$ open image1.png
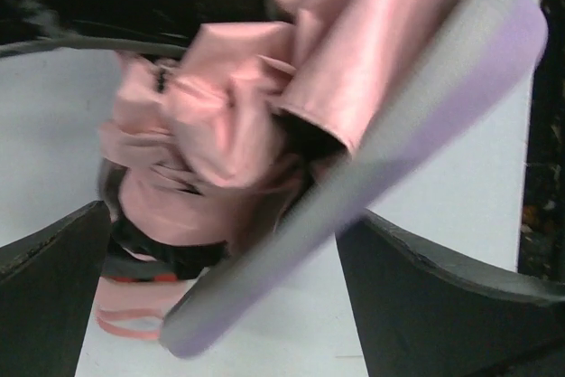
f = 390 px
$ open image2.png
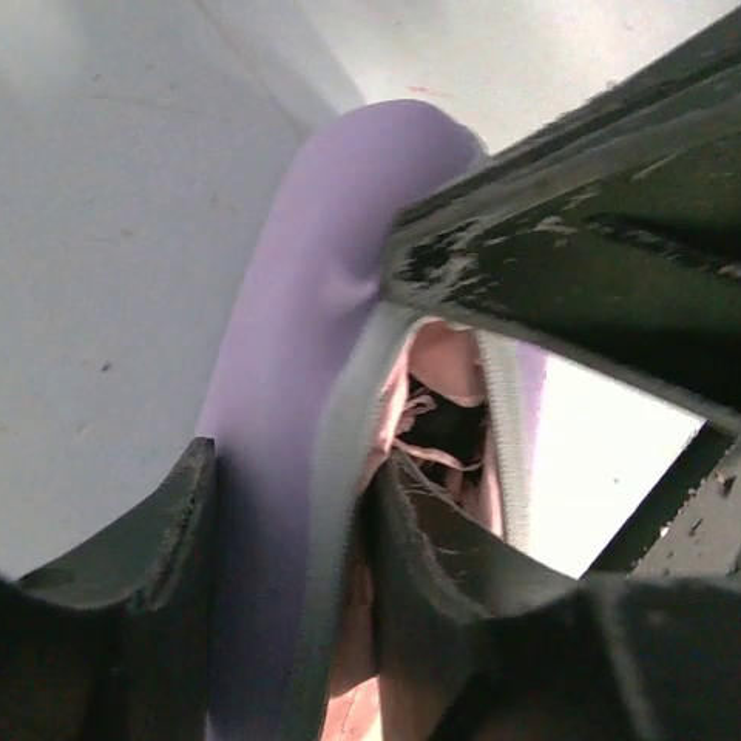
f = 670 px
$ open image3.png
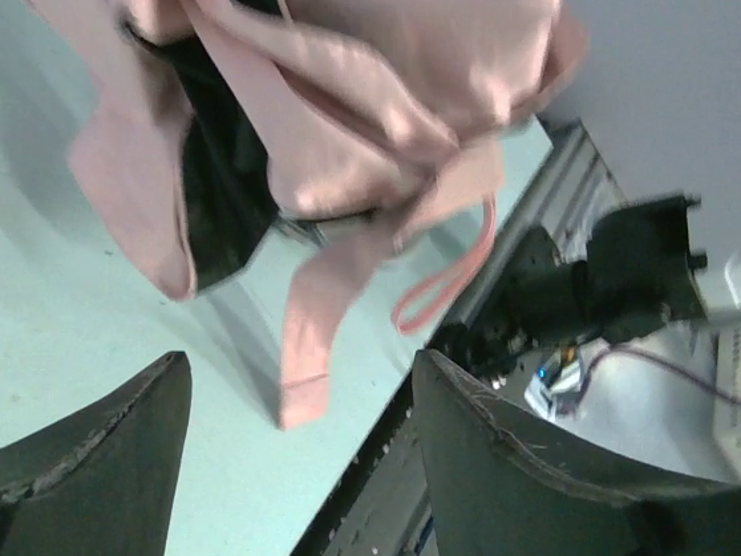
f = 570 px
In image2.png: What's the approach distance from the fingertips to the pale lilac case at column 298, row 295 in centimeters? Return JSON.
{"answer_cm": 1.3}
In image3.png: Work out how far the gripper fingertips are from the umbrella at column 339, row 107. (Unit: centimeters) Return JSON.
{"answer_cm": 7.4}
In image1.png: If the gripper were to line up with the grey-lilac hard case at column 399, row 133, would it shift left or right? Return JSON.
{"answer": "right"}
